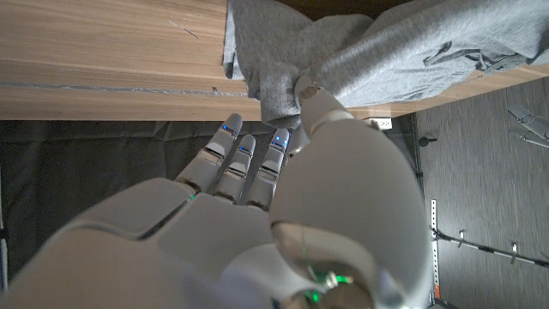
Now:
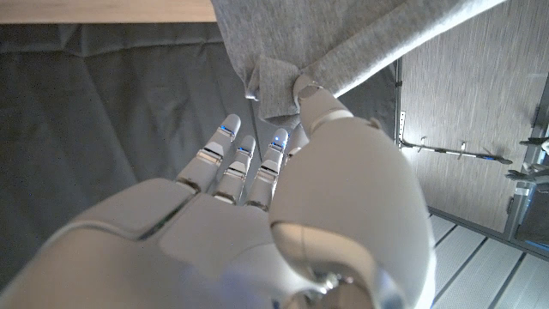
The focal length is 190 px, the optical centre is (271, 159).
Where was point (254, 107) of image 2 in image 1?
hidden
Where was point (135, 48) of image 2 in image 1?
[198, 137]
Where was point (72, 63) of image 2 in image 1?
[156, 145]
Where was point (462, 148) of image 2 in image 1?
[514, 249]
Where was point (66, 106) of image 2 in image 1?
[142, 173]
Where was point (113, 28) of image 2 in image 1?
[188, 124]
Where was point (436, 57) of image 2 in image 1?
[460, 150]
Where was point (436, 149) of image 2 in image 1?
[480, 247]
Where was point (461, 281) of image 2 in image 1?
out of view
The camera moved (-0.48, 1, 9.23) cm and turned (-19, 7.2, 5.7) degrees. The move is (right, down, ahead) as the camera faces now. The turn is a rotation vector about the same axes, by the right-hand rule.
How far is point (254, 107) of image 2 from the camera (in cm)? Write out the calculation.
Match in image 1: hidden, so can't triangulate
Depth by eye ≈ 65.0 cm
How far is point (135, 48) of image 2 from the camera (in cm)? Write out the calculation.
Match in image 1: (198, 137)
Lens distortion: small, but non-square pixels can throw off triangulation
Depth by eye ≈ 47.8 cm
